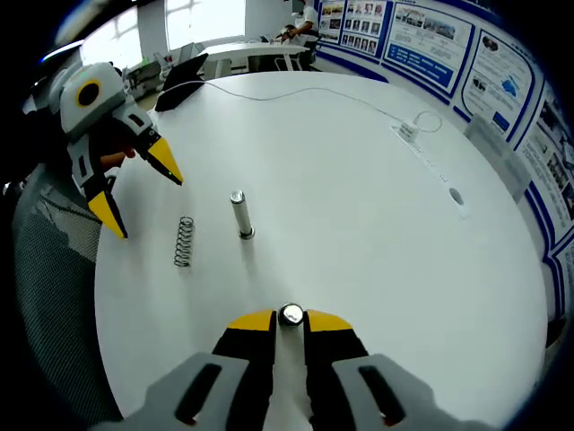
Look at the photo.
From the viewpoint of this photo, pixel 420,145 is 33.2 centimetres away.
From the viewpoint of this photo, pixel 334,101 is 39.5 centimetres away.
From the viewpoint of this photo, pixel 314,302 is 15.7 centimetres away.
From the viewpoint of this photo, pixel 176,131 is 29.4 centimetres away.
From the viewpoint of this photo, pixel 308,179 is 23.5 centimetres away.
